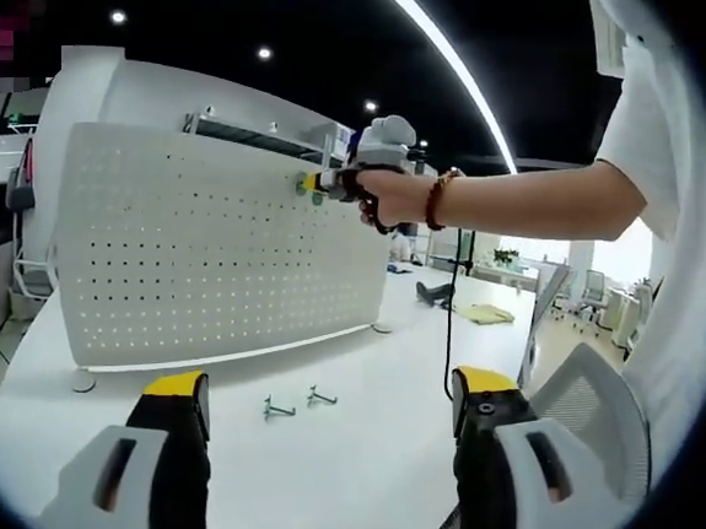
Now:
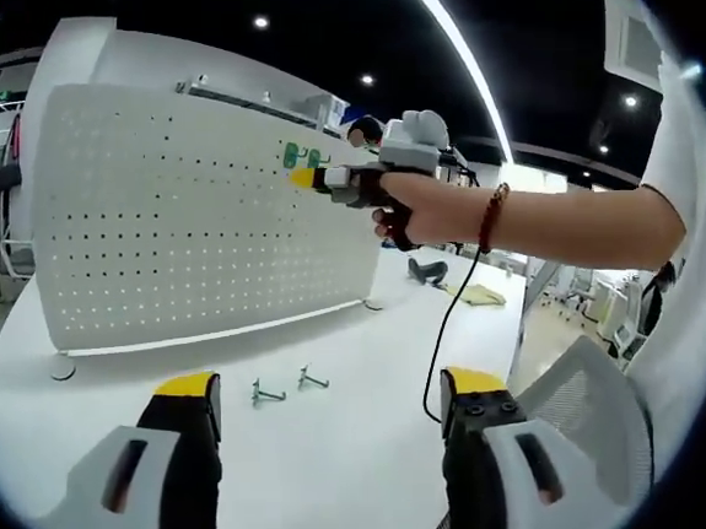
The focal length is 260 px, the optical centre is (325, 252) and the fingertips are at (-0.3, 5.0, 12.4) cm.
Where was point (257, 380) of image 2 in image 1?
[269, 396]
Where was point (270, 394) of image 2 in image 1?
[281, 409]
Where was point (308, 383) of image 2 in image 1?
[317, 400]
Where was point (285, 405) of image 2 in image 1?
[295, 420]
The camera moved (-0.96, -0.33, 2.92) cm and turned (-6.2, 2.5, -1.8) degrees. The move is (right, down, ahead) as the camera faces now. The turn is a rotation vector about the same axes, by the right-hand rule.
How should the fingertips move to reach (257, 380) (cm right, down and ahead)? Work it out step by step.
Match in image 1: (269, 396)
Lens distortion: too large to triangulate
Depth by eye ≈ 30.3 cm
Right of the camera ≈ -8.9 cm
Down from the camera ≈ 16.7 cm
From the fingertips = (right, down, depth) - fingertips = (-8.9, 16.7, 30.3) - (-0.3, 5.0, 12.4) = (-8.6, 11.7, 17.9) cm
If I closed now, would that point be between the fingertips? no
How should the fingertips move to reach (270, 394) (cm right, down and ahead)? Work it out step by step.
Match in image 1: (281, 409)
Lens distortion: too large to triangulate
Depth by eye ≈ 29.5 cm
Right of the camera ≈ -7.1 cm
Down from the camera ≈ 18.3 cm
From the fingertips = (right, down, depth) - fingertips = (-7.1, 18.3, 29.5) - (-0.3, 5.0, 12.4) = (-6.8, 13.3, 17.1) cm
If I closed now, would that point be between the fingertips? no
